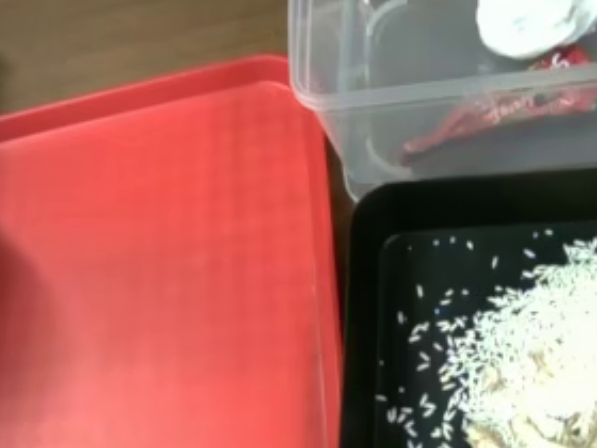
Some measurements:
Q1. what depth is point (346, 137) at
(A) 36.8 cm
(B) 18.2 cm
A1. (A) 36.8 cm

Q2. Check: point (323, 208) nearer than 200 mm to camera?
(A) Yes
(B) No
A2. (B) No

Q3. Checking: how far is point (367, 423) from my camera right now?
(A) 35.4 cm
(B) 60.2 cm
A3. (A) 35.4 cm

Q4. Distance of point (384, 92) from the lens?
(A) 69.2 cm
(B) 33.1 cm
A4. (B) 33.1 cm

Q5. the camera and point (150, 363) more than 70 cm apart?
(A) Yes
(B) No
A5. (B) No

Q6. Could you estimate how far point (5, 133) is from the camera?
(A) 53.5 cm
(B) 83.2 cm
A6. (A) 53.5 cm

